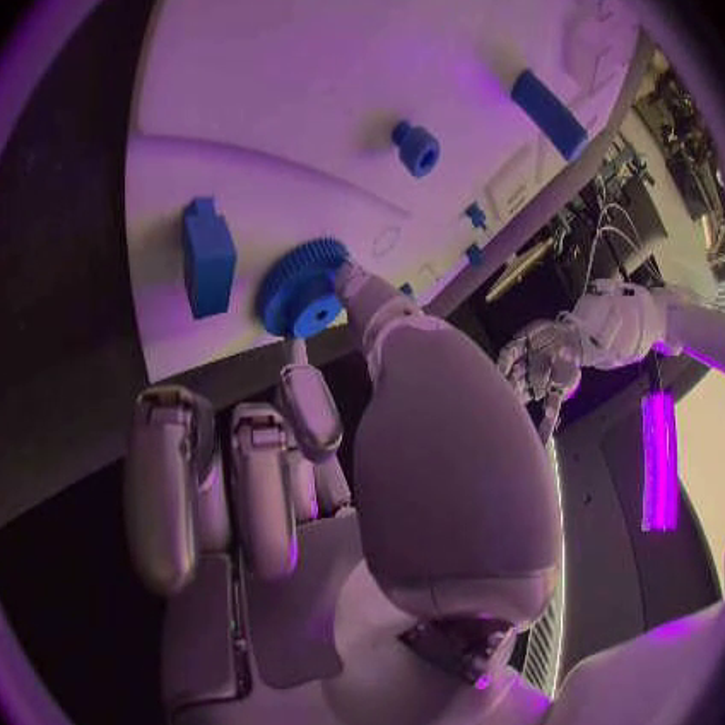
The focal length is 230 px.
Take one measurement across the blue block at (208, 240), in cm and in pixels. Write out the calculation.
Physical span ≈ 3.3 cm
Endpoints: (206, 196), (213, 314)
Apparent span = √((213 - 206)² + (314 - 196)²) = 118 px
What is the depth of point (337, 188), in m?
0.084
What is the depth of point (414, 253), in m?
0.191
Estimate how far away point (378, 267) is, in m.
0.174
